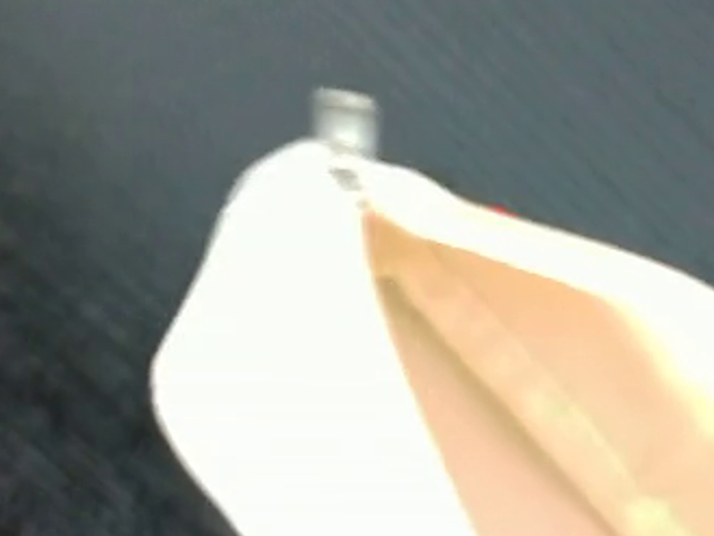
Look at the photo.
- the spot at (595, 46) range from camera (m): 0.283
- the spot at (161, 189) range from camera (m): 0.262
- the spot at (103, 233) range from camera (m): 0.258
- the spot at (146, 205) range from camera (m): 0.261
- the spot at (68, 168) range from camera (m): 0.260
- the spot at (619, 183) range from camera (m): 0.277
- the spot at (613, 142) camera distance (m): 0.279
